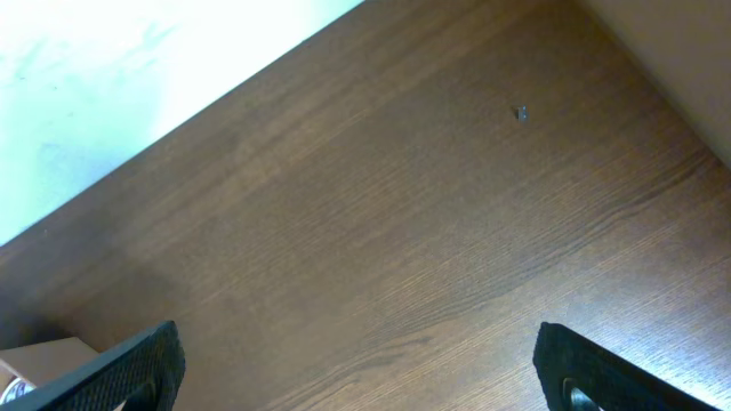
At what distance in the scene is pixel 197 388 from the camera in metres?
0.464

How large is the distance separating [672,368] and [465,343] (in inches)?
8.05

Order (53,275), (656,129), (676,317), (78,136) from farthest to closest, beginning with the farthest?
(53,275), (78,136), (656,129), (676,317)

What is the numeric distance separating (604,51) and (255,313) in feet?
1.745

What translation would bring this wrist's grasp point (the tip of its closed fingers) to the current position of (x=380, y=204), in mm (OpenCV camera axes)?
(23, -34, 365)

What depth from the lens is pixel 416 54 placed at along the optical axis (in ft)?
1.585

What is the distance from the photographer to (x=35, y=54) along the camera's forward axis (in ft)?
1.134

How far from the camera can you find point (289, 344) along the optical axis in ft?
1.482

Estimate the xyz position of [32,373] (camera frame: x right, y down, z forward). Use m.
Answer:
(-0.359, 0.185, 0.401)

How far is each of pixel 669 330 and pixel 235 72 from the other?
0.594m

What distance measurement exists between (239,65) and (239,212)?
0.197 m

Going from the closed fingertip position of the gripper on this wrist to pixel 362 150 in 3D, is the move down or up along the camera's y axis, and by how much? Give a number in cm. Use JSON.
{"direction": "up", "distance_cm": 10.4}

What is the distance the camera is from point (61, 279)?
52.9 centimetres

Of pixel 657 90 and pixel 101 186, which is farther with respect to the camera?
pixel 101 186

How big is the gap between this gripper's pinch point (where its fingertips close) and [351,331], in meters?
0.366

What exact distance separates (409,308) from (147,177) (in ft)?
1.340

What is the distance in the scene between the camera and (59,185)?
20.19 inches

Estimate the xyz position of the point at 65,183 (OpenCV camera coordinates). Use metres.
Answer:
(-0.418, -0.029, 0.517)

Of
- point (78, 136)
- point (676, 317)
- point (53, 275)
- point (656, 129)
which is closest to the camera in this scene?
point (676, 317)

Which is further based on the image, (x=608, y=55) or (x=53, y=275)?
(x=53, y=275)

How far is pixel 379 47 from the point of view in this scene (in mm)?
494

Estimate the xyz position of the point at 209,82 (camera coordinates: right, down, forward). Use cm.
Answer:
(-20.4, -16.2, 49.2)

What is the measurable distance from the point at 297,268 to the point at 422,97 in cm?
26.8

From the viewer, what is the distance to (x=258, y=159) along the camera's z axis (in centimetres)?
50.1

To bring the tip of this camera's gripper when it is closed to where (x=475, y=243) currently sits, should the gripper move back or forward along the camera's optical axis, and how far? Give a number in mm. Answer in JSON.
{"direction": "forward", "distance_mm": 336}

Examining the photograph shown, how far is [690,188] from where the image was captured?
397 millimetres
